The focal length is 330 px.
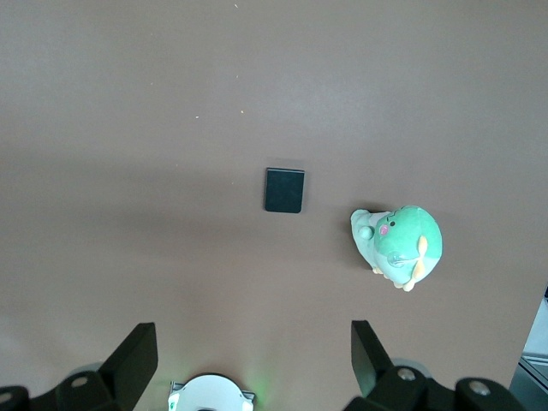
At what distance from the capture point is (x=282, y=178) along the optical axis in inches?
24.82

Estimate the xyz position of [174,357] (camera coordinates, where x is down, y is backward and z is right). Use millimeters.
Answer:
(330, -722, -223)

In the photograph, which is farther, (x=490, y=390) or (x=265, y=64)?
(x=265, y=64)

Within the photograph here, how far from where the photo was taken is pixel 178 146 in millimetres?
622

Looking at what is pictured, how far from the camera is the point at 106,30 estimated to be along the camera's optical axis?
57.5cm

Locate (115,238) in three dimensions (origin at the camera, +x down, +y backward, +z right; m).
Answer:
(0.063, -0.658, -0.321)

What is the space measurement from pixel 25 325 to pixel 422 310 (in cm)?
84.9

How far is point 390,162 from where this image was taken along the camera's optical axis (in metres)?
0.64

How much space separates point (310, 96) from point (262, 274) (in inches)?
14.25

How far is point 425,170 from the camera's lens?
2.111 feet

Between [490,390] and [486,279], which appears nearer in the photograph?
[490,390]

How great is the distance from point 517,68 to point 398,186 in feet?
0.98

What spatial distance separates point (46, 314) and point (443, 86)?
91.7 cm

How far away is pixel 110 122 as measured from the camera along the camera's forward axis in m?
0.61

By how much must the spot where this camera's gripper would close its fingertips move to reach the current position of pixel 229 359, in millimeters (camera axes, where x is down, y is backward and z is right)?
(276, -562, -93)

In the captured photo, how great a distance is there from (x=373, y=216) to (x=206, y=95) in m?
0.37

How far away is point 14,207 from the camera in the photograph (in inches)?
25.13

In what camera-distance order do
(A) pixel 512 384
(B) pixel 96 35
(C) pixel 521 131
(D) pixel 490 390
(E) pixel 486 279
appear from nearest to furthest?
(D) pixel 490 390
(B) pixel 96 35
(C) pixel 521 131
(E) pixel 486 279
(A) pixel 512 384

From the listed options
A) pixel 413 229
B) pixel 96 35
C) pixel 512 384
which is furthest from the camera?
pixel 512 384

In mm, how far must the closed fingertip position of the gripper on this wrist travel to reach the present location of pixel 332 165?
508

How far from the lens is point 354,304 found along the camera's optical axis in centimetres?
70.3

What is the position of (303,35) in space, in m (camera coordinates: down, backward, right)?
(-0.304, -0.585, 0.049)

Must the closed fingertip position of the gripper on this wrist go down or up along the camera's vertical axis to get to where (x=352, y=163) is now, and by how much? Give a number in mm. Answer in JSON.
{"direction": "up", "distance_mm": 142}

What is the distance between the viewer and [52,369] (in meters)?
0.72

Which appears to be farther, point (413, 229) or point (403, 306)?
point (403, 306)

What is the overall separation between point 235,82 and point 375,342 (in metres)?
0.56

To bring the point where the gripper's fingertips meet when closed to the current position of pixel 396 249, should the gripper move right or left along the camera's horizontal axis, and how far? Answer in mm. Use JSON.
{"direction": "right", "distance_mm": 192}
